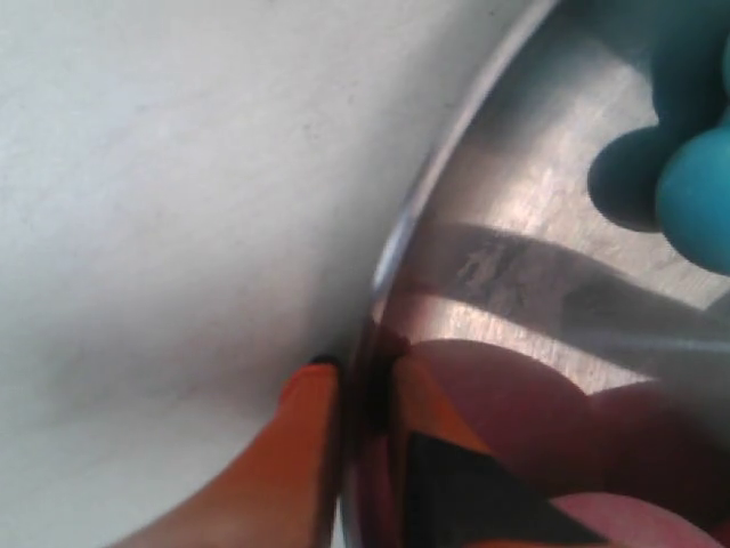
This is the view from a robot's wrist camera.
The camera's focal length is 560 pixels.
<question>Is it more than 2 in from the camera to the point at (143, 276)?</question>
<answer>Yes</answer>
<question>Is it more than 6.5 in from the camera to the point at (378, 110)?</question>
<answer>No</answer>
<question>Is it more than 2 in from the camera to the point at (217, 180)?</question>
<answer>Yes</answer>
